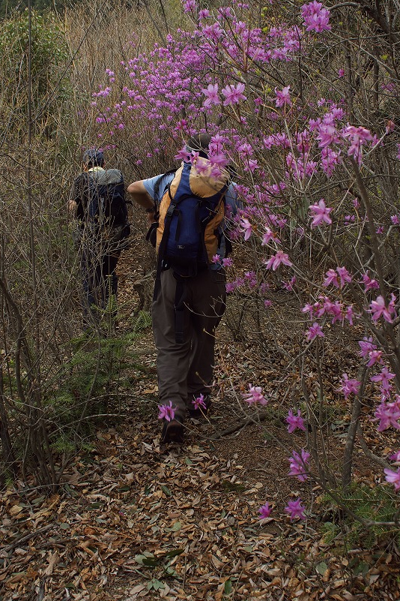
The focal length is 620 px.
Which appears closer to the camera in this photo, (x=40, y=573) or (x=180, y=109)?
(x=40, y=573)

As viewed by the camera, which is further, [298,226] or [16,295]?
[16,295]

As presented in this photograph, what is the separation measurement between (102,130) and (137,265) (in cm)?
190

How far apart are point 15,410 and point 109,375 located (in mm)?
796

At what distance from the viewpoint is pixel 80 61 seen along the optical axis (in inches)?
363

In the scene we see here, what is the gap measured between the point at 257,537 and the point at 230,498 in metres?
0.37

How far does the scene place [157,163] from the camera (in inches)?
341

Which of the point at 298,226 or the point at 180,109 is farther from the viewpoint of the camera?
the point at 180,109

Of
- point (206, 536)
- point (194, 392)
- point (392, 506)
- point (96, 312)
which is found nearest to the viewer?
point (392, 506)

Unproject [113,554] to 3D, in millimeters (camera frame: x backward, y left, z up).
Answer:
(-3232, 440, -1289)

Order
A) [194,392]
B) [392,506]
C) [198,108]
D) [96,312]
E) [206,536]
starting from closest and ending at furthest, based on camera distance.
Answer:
[392,506] → [206,536] → [194,392] → [96,312] → [198,108]

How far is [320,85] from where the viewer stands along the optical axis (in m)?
4.23

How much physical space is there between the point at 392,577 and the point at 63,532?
1.71 m

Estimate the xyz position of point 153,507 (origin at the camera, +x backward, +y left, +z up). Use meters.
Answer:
(-3.58, 0.26, -1.17)

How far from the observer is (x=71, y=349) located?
4.18m

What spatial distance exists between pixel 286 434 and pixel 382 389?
1.64 meters

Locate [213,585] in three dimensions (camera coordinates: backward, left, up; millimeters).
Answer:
(-2965, -67, -1333)

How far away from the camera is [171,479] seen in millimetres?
3786

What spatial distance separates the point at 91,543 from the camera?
328 cm

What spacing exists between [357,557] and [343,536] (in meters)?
0.12

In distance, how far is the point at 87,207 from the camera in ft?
16.8

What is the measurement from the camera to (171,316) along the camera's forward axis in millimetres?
4050

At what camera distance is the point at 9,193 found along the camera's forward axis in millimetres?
3882
